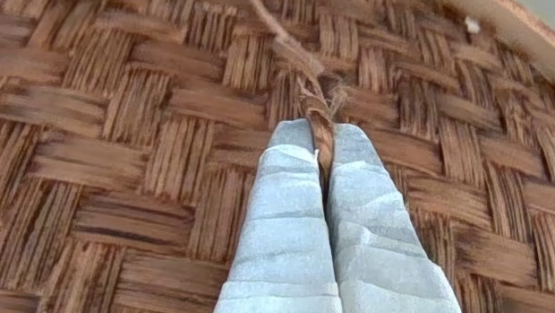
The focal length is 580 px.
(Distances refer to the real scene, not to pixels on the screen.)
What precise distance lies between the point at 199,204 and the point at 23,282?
0.153 ft

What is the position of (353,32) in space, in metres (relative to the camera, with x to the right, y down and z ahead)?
(0.027, -0.044, 0.208)

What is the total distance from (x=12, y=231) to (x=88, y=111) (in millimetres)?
43

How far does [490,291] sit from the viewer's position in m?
0.153

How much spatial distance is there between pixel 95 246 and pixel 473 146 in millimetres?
118

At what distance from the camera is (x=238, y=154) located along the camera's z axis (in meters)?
0.167

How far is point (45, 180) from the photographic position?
6.00 inches

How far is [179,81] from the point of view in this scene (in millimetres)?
182

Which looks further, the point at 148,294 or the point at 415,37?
the point at 415,37

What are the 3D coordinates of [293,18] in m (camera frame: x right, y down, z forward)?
(0.006, -0.049, 0.207)

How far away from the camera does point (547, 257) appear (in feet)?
0.527

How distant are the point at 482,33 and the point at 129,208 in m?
0.145

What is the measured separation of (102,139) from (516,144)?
12.8 centimetres

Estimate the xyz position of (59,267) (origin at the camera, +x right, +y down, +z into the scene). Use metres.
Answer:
(-0.052, 0.027, 0.138)

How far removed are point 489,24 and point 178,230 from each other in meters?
0.143

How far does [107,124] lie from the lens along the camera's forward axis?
16.8 cm

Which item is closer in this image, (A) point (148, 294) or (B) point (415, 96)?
(A) point (148, 294)

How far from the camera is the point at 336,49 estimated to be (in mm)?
201

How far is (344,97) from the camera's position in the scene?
188 millimetres

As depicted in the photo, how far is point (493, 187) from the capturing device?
0.175 m
